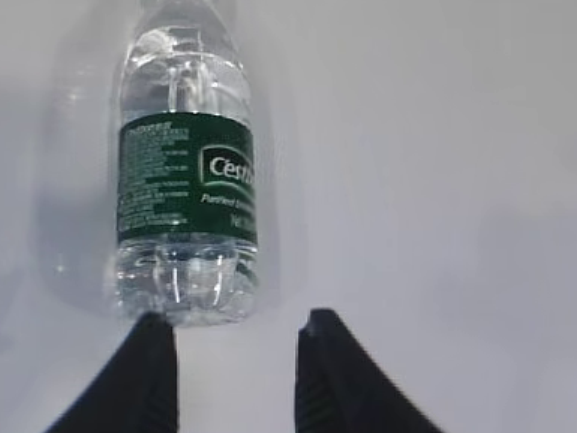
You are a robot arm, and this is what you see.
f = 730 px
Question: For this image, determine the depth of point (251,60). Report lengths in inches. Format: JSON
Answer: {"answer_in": 15.2}

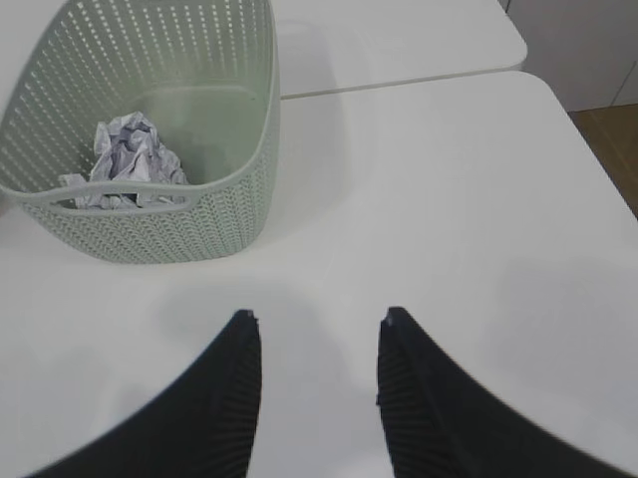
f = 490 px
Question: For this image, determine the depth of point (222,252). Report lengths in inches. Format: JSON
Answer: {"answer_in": 12.4}

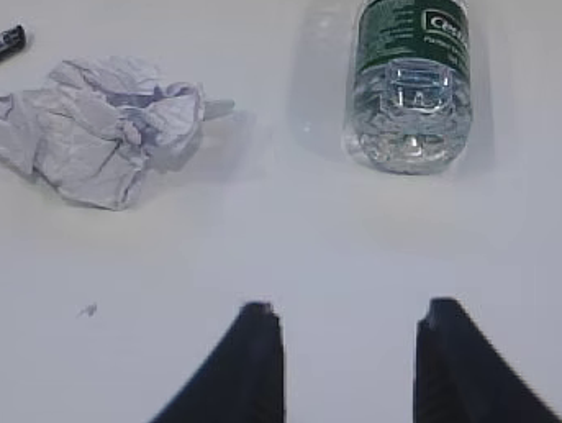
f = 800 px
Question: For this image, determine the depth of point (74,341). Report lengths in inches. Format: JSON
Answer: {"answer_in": 14.4}

